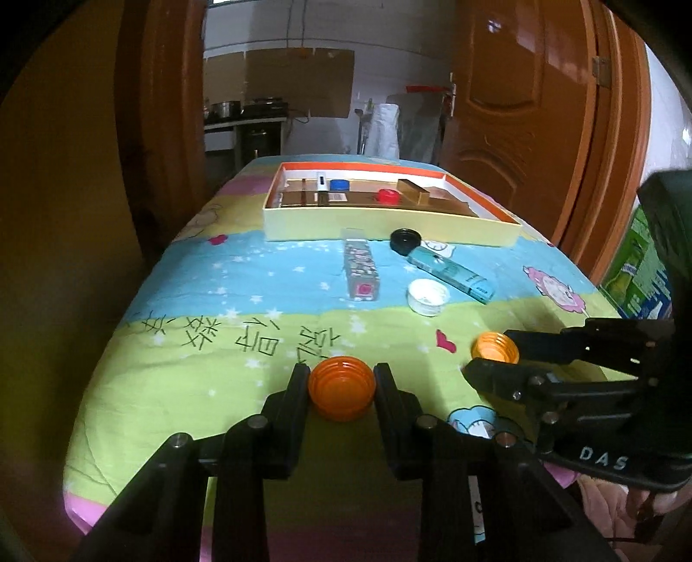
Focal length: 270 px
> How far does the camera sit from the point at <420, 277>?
0.214 metres
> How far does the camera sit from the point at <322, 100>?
1.712 metres
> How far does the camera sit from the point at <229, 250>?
0.223 metres
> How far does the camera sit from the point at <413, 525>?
0.079 metres
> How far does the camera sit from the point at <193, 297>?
0.171 metres
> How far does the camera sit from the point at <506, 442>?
0.062 metres
